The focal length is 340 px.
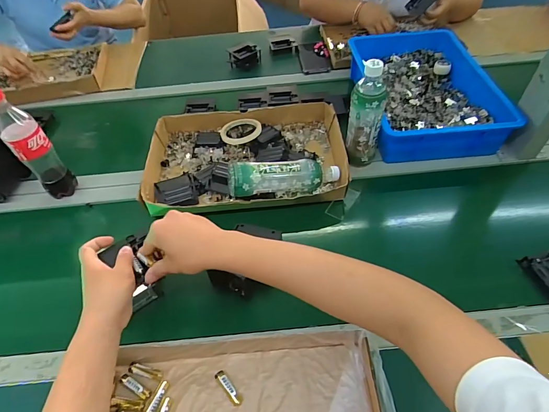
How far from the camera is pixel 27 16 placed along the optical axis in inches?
48.09

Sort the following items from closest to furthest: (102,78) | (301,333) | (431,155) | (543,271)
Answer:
(301,333), (543,271), (431,155), (102,78)

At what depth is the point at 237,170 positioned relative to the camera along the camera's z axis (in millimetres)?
624

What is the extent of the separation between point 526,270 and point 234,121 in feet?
2.13

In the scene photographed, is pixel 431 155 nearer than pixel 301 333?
No

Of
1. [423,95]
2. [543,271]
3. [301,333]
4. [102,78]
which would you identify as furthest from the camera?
[102,78]

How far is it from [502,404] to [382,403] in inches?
9.35

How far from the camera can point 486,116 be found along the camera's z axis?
75.3 cm

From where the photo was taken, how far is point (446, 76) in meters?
0.91

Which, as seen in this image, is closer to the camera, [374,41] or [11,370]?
[11,370]

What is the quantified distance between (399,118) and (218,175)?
425 mm

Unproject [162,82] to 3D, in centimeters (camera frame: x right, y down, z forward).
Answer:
(-34.3, -37.9, 105.4)

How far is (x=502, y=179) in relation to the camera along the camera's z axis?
2.618ft

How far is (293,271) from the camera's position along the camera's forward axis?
0.43 m

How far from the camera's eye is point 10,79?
1.03m

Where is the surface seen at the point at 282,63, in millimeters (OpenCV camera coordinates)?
(24, -452, 1088)

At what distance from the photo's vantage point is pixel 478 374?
273mm

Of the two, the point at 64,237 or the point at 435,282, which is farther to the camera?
the point at 435,282

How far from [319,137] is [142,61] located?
0.69m

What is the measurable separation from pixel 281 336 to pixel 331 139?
480 mm

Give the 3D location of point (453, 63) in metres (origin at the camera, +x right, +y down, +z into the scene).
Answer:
(0.465, -0.371, 0.893)

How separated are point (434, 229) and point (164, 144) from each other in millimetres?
839

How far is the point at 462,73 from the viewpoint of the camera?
86.1 cm
